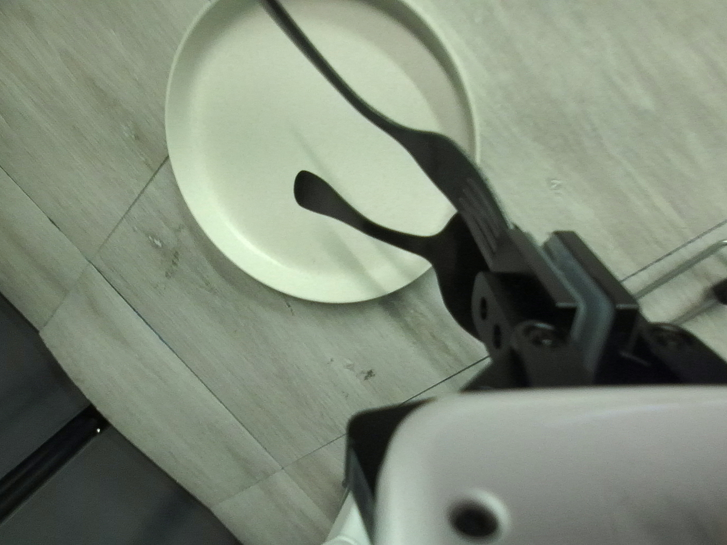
Would the point at (513, 313) be farther from the viewpoint than the point at (467, 485)?
Answer: yes
How far from the point at (341, 319) is the point at (513, 313) (centimetres)? Say it as you would aloud.
Answer: thirty-seven centimetres
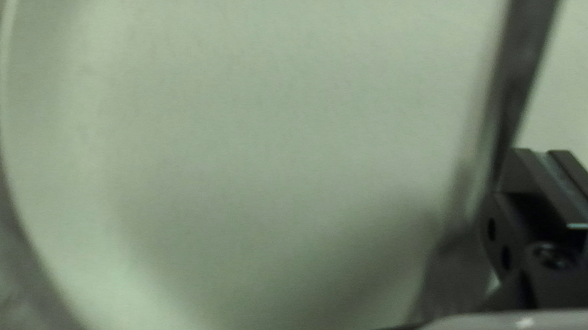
Would the dark metallic strip at (538, 1) be farther from the viewpoint than the point at (94, 315)?
Answer: no
How far from the point at (96, 105) is the dark metallic strip at (538, 1) (centimetres)? Say it as you would aloud.
Answer: twelve centimetres
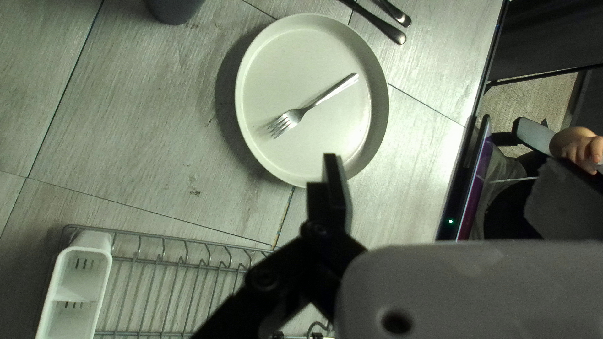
Would the point at (570, 115) be farther from the viewpoint than the plate at (283, 61)?
Answer: yes
How far from the plate at (283, 61) is the point at (545, 267) (centimetres)? Say it as you would aloud.
Answer: forty-six centimetres
